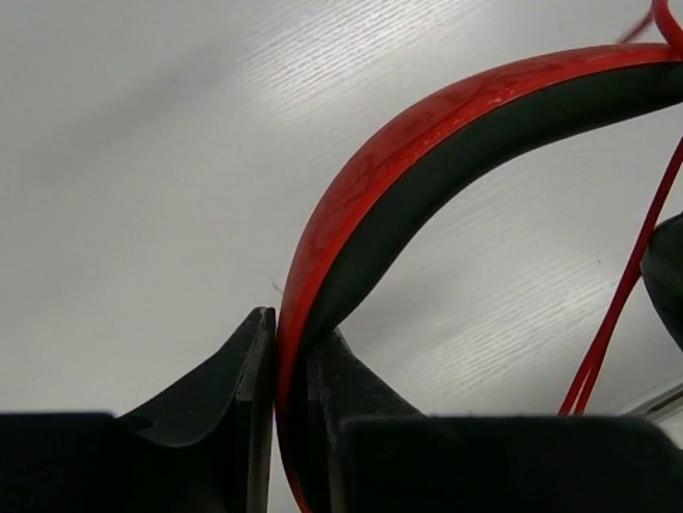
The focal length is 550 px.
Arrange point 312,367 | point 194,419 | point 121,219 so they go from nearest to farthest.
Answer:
point 194,419
point 312,367
point 121,219

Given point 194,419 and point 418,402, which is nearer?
point 194,419

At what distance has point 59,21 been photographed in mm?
344

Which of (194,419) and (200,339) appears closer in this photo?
(194,419)

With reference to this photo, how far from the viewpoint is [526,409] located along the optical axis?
1.229 ft

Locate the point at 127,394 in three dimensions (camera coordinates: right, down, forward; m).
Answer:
(-0.145, 0.093, 0.362)

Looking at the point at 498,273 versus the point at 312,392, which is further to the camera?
the point at 498,273

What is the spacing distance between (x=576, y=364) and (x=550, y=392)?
0.085 ft

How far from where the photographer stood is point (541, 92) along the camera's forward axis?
104 millimetres

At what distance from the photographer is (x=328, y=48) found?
35.4cm

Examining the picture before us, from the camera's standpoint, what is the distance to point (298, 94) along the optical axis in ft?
1.166

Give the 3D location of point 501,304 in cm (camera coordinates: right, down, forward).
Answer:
(10.5, 3.2, 37.0)

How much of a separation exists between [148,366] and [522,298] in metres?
0.253

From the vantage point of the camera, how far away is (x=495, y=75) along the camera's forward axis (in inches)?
4.37

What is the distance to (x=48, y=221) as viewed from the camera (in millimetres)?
352

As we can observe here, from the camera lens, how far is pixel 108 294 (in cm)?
35.7

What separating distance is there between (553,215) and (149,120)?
0.890 feet

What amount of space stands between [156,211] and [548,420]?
35.0 centimetres

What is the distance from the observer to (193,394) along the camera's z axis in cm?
8.6

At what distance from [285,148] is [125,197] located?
110 mm

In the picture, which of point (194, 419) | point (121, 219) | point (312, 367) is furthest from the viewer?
point (121, 219)

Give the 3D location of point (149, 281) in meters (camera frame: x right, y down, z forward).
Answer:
(-0.127, 0.017, 0.358)

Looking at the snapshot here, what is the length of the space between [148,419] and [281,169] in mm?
296
